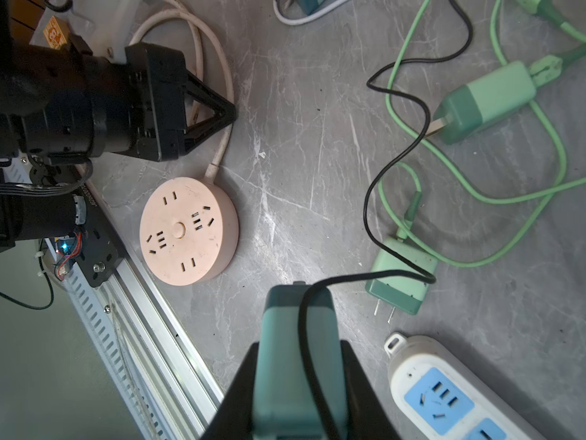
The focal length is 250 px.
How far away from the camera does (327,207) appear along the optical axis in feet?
0.745

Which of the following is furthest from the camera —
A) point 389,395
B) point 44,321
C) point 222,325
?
point 44,321

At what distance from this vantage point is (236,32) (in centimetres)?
25.3

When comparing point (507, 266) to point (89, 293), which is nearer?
point (507, 266)

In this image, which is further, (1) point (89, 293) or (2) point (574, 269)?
(1) point (89, 293)

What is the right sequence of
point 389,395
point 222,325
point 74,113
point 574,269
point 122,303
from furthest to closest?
point 122,303 → point 222,325 → point 389,395 → point 574,269 → point 74,113

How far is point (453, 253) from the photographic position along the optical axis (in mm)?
193

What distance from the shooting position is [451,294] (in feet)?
0.639

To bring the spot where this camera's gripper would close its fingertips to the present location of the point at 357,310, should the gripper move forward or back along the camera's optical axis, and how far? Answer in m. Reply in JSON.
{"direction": "forward", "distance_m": 0.125}

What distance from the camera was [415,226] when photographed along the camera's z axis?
0.202 meters

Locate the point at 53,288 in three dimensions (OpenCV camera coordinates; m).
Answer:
(-0.345, 0.092, 0.370)

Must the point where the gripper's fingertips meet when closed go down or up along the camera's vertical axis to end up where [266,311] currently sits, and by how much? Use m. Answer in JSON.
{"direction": "up", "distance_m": 0.018}

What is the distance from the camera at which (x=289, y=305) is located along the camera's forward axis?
0.089 meters

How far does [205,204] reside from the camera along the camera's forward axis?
0.242m

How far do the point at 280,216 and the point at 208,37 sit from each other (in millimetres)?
193

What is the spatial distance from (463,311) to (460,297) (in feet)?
0.034

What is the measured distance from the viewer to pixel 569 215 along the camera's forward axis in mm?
167

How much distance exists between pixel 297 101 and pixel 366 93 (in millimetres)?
63

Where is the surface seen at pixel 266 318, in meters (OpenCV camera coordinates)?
(-0.009, 0.032, 0.087)

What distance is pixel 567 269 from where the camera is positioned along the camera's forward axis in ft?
0.555

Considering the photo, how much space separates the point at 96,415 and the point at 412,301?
1.415ft

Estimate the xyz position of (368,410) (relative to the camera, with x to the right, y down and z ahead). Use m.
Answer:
(0.020, 0.046, 0.064)

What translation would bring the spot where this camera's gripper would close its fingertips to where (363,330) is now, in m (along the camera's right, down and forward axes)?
(0.059, 0.043, 0.124)

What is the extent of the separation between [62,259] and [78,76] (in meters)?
0.285

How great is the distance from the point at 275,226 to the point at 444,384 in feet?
0.581

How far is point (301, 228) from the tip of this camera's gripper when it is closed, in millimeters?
146

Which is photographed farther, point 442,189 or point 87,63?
point 442,189
